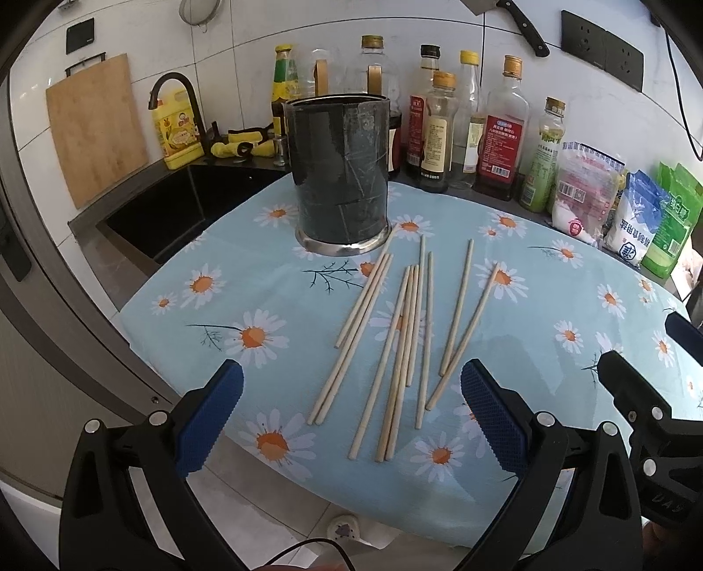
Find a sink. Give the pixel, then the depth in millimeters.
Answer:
(172, 211), 633 millimeters

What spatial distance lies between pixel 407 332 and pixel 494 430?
0.486 ft

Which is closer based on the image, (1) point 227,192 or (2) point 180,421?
(2) point 180,421

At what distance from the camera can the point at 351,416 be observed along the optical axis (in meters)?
0.178

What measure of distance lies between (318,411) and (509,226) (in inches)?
14.04

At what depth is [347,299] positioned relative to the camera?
0.843 feet

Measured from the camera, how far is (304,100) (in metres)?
0.251

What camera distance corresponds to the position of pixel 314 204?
27.2cm

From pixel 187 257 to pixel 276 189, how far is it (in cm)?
19.7

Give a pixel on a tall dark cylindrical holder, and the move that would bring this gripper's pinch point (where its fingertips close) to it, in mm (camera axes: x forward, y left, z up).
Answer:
[338, 175], offset (110, 11, 139)

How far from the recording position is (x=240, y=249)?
0.318m

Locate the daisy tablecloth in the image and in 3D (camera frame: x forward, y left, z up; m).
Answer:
(246, 281), at (0.278, 0.112, 0.005)

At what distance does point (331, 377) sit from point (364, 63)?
16.98 inches

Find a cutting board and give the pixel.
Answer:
(96, 128)

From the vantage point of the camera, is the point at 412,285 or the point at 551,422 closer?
the point at 551,422

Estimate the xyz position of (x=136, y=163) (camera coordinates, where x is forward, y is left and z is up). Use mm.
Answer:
(516, 592, 339)

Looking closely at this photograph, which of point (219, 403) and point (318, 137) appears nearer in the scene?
point (219, 403)

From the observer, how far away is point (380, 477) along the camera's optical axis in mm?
145

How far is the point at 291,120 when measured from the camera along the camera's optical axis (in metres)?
0.217

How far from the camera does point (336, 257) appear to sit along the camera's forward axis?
11.87 inches

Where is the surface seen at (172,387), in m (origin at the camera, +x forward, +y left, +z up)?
(0.192, 0.160, -0.091)
